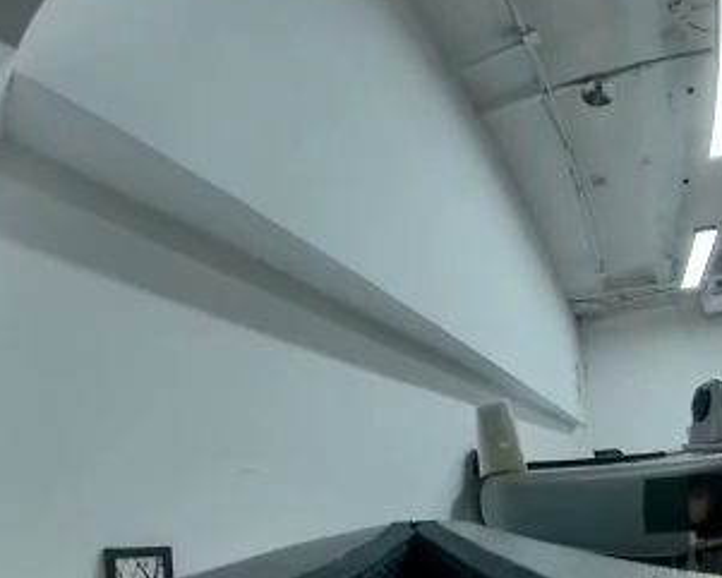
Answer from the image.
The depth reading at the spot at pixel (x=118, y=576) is 0.406 m.
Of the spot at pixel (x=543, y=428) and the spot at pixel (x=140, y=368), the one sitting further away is the spot at pixel (x=543, y=428).
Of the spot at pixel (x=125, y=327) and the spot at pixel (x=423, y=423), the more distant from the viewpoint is the spot at pixel (x=423, y=423).
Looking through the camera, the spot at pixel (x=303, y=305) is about 0.910 m away.
